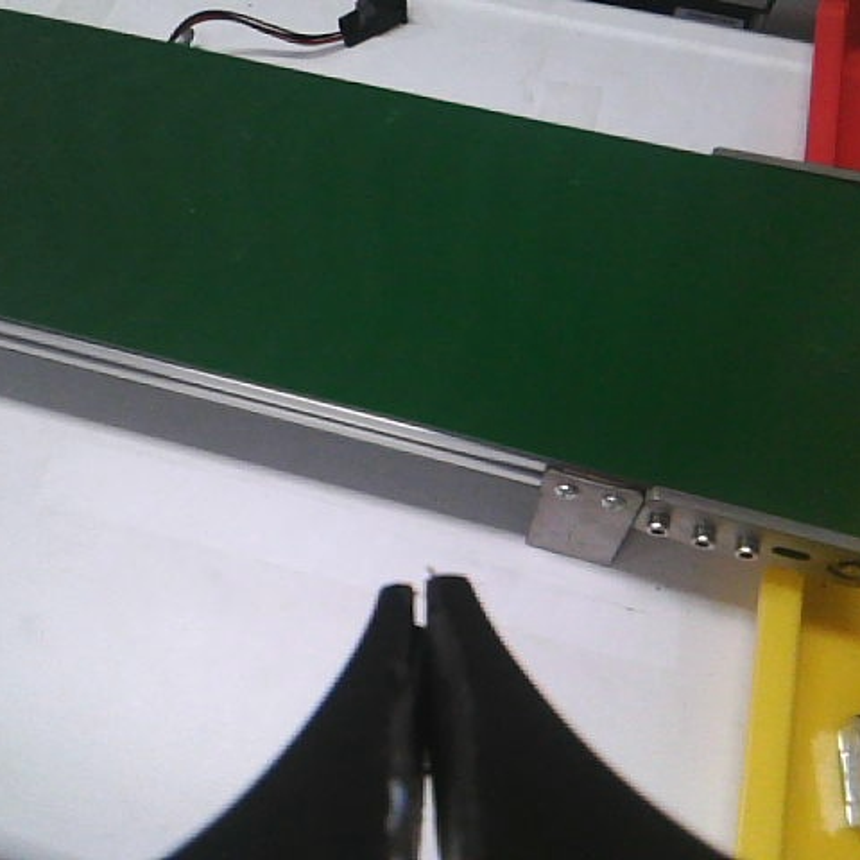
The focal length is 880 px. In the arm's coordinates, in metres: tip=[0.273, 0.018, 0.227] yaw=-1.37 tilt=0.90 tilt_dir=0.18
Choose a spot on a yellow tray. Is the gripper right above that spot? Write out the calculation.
Yellow tray: at (817, 715)
Going straight down, the gripper lands at: (432, 807)
Gap right in the image ≈ 0.139 m
Gap up in the image ≈ 0.036 m
Image right, in the arm's axes = (cos(yaw), sin(yaw)) = (cos(-1.37), sin(-1.37)) = (0.199, -0.980)
Image up, in the arm's axes = (-sin(yaw), cos(yaw)) = (0.980, 0.199)
Move = gap right × image right + gap up × image up = 0.139 × (0.199, -0.980) + 0.036 × (0.980, 0.199) = (0.063, -0.129) m
New position = tip + move = (0.273, 0.018) + (0.063, -0.129) = (0.336, -0.111) m
Distance to move = √(0.063² + (-0.129)²) = 0.144 m
Lined up (within 0.02 m)? 0.144 ≥ 0.02, so no
